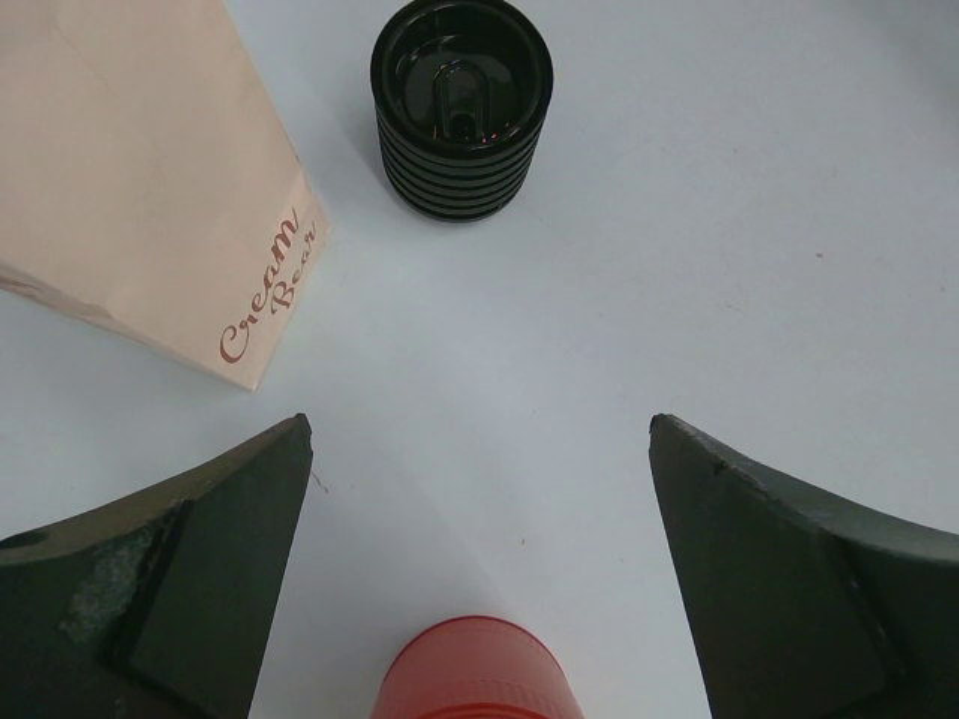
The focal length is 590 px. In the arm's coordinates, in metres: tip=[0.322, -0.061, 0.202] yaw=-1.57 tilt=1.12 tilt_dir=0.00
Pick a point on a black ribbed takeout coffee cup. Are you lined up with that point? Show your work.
Black ribbed takeout coffee cup: pixel (460, 71)
Going straight down, the gripper lands at: (480, 473)
Gap right in the image ≈ -0.009 m
Gap up in the image ≈ 0.199 m
Image right, in the arm's axes = (cos(yaw), sin(yaw)) = (cos(-1.57), sin(-1.57)) = (0.001, -1.000)
Image up, in the arm's axes = (-sin(yaw), cos(yaw)) = (1.000, 0.001)
Move = gap right × image right + gap up × image up = -0.009 × (0.001, -1.000) + 0.199 × (1.000, 0.001) = (0.199, 0.009) m
New position = tip + move = (0.322, -0.061) + (0.199, 0.009) = (0.521, -0.052) m
Distance to move = √(0.199² + 0.009²) = 0.199 m
Lined up (within 0.02 m)? 0.199 ≥ 0.02, so no
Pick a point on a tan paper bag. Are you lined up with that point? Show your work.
Tan paper bag: pixel (165, 220)
Going straight down, the gripper lands at: (480, 473)
Gap right in the image ≈ -0.111 m
Gap up in the image ≈ 0.080 m
Image right, in the arm's axes = (cos(yaw), sin(yaw)) = (cos(-1.57), sin(-1.57)) = (0.001, -1.000)
Image up, in the arm's axes = (-sin(yaw), cos(yaw)) = (1.000, 0.001)
Move = gap right × image right + gap up × image up = -0.111 × (0.001, -1.000) + 0.080 × (1.000, 0.001) = (0.080, 0.111) m
New position = tip + move = (0.322, -0.061) + (0.080, 0.111) = (0.402, 0.050) m
Distance to move = √(0.080² + 0.111²) = 0.137 m
Lined up (within 0.02 m)? 0.137 ≥ 0.02, so no
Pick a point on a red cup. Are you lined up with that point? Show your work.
Red cup: pixel (471, 667)
Going straight down, the gripper lands at: (480, 473)
Gap right in the image ≈ -0.004 m
Gap up in the image ≈ -0.081 m
Image right, in the arm's axes = (cos(yaw), sin(yaw)) = (cos(-1.57), sin(-1.57)) = (0.001, -1.000)
Image up, in the arm's axes = (-sin(yaw), cos(yaw)) = (1.000, 0.001)
Move = gap right × image right + gap up × image up = -0.004 × (0.001, -1.000) + (-0.081) × (1.000, 0.001) = (-0.081, 0.004) m
New position = tip + move = (0.322, -0.061) + (-0.081, 0.004) = (0.241, -0.057) m
Distance to move = √((-0.081)² + 0.004²) = 0.081 m
Lined up (within 0.02 m)? 0.081 ≥ 0.02, so no
